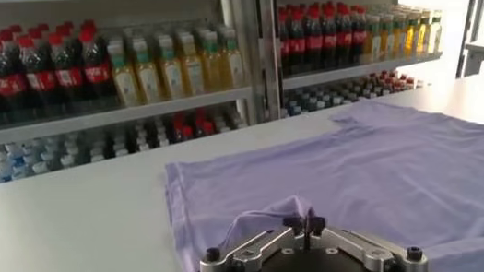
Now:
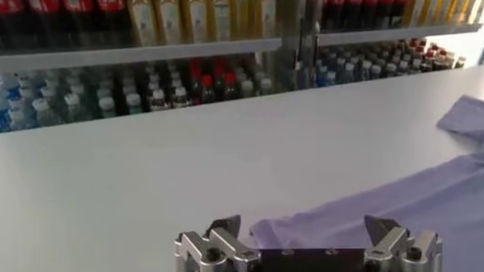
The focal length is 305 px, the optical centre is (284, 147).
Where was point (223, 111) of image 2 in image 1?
[174, 151]
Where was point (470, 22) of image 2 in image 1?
[430, 51]
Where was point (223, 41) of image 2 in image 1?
[199, 95]
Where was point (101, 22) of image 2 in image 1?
[90, 92]
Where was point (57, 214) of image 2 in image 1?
[19, 241]
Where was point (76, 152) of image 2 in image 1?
[45, 195]
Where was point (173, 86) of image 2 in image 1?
[158, 139]
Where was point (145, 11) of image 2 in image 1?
[127, 78]
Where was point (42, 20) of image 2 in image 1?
[40, 96]
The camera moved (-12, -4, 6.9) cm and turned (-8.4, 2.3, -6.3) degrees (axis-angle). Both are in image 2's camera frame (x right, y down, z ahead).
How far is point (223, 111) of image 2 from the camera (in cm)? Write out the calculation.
Same point in image 1: (174, 151)
Lens distortion: small
Corrected for the turn = (174, 151) rotated by (8.4, -2.3, 6.3) degrees = (161, 93)
Parallax in x = 161 - 223 = -62 px
Pixels from centre = 161 - 284 = -123 px
Depth = (focal length · move right - pixels from centre · move ahead) / parallax = (305 · (-12) - (-123) · 6.9) / (-62) = (-3660 - (-848.7)) / (-62) = -2811.3 / (-62) = 45.3 cm
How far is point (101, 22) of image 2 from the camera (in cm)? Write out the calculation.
Same point in image 1: (90, 92)
Lens distortion: small
Corrected for the turn = (90, 92) rotated by (8.4, -2.3, 6.3) degrees = (73, 18)
Parallax in x = 73 - 101 = -28 px
Pixels from centre = 73 - 284 = -211 px
Depth = (focal length · move right - pixels from centre · move ahead) / parallax = (305 · (-12) - (-211) · 6.9) / (-28) = (-3660 - (-1455.9)) / (-28) = -2204.1 / (-28) = 78.7 cm
